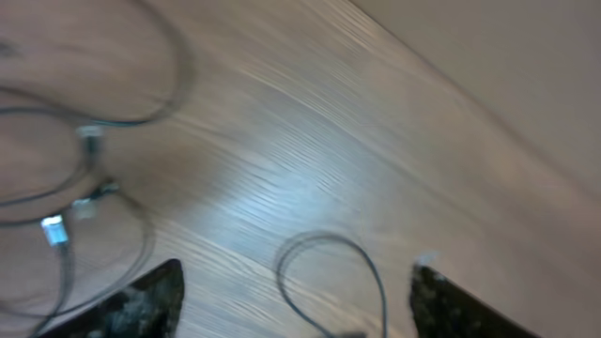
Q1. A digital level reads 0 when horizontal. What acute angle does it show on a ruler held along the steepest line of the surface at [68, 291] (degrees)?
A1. 0°

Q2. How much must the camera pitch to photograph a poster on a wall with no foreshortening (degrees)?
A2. 73°

